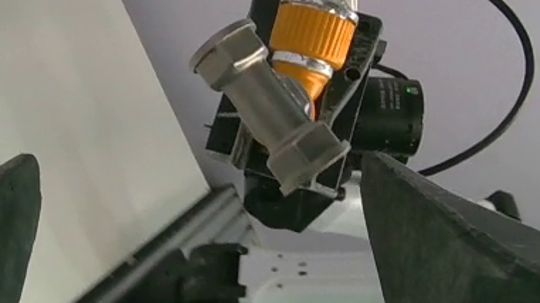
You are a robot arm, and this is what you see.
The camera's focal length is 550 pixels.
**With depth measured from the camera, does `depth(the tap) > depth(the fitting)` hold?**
Yes.

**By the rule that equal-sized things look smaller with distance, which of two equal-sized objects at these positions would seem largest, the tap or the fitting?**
The fitting.

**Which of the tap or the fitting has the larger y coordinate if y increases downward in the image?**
The fitting.

